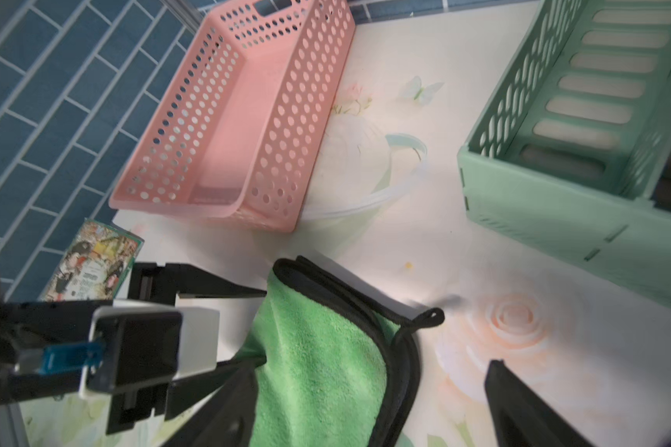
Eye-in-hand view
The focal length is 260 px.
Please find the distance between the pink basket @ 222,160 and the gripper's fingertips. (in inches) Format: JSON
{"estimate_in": 16.4}
